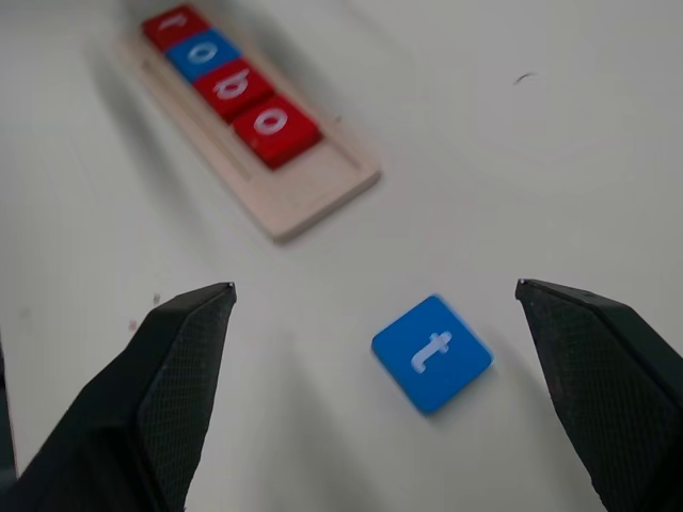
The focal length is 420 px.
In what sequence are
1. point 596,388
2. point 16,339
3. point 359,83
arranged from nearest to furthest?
point 596,388 < point 16,339 < point 359,83

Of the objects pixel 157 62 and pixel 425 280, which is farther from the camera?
pixel 157 62

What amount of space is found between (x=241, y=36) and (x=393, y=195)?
0.456 ft

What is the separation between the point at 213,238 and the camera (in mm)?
184

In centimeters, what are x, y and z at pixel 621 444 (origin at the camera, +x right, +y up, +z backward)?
(4.6, -3.0, -6.7)

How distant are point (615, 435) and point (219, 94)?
0.208 meters

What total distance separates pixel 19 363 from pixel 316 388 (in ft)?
0.381

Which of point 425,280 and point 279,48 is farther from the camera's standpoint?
point 279,48

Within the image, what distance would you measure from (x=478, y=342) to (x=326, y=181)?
0.312ft

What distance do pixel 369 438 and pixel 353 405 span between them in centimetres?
1.2

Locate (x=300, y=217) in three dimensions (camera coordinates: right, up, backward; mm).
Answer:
(-15, 17, -181)

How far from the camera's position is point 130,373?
6.2 centimetres

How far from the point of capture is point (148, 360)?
64 mm

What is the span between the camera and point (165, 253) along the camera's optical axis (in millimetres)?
182

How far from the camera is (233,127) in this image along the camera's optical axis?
20.2 cm

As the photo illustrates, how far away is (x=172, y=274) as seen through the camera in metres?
0.176

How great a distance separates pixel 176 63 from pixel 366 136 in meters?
0.111

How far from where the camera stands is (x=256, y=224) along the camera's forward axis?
18.6 centimetres

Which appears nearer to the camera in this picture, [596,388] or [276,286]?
[596,388]

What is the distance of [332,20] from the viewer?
250mm

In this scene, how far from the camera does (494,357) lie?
5.84 inches

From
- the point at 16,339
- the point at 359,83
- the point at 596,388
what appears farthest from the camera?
the point at 359,83

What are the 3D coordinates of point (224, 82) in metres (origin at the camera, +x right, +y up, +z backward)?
(-0.057, 0.089, -0.214)
